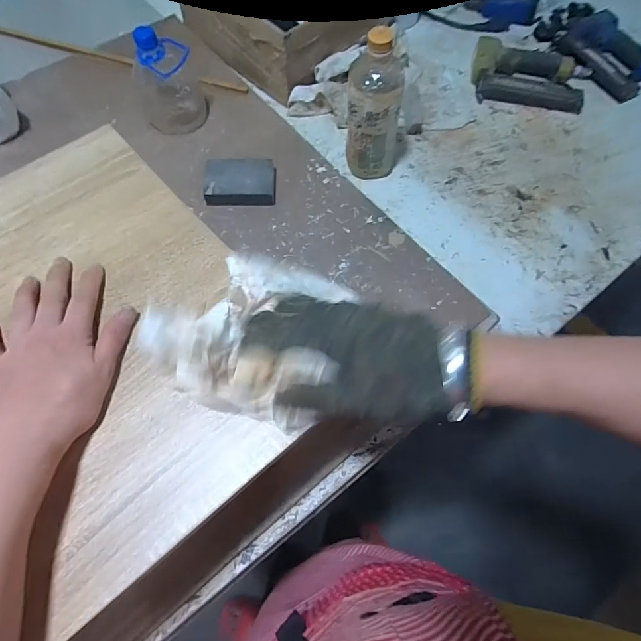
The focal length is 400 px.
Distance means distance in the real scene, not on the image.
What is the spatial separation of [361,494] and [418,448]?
0.228 meters

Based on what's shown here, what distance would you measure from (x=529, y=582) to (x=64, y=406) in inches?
48.14

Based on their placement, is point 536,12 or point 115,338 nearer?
point 115,338

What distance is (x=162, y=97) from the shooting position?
637 millimetres

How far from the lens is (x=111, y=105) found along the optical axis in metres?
0.683

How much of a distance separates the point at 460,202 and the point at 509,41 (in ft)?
1.565

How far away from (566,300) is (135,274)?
530 mm

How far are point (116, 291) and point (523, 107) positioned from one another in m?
0.740

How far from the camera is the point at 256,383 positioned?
0.915 ft

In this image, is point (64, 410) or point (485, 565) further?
point (485, 565)

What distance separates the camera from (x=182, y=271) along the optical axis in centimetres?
36.4

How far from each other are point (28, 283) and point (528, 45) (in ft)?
3.184

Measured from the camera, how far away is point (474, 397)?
0.812 ft

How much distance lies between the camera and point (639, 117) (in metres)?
0.731

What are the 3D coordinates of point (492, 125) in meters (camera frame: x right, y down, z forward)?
(0.297, -0.337, 0.698)

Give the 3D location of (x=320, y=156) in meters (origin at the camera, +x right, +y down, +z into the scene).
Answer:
(0.001, -0.259, 0.638)

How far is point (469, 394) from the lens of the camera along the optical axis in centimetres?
24.6

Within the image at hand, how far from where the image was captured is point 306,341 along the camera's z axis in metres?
0.276

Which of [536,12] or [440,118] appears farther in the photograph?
[536,12]

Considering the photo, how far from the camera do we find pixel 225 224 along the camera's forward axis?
578 mm

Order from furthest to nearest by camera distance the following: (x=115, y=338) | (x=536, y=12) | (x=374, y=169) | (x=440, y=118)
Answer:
(x=536, y=12) > (x=440, y=118) > (x=374, y=169) > (x=115, y=338)

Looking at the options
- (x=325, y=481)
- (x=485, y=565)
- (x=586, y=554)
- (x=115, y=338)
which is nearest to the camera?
(x=115, y=338)

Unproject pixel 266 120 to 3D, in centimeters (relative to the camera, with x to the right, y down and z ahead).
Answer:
(-9.2, -33.9, 68.2)
